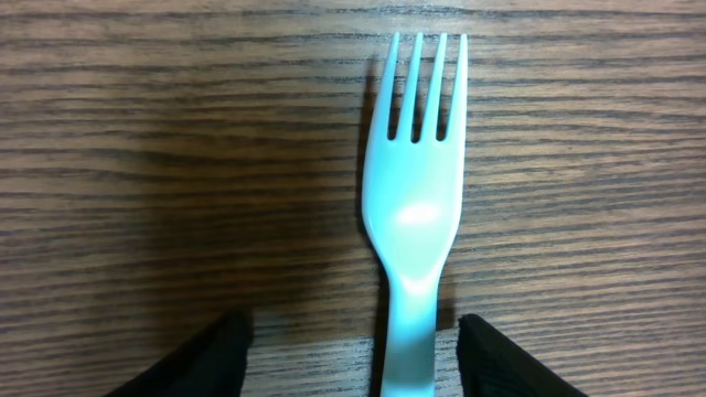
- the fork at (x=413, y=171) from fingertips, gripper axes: Right by 15 millimeters / up by 40 millimeters / forward by 9 millimeters
